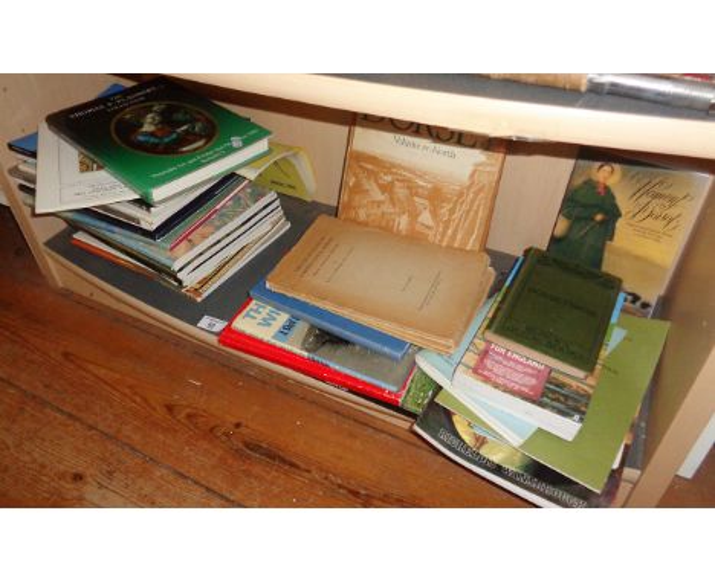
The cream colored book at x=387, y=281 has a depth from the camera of 90.8 cm.
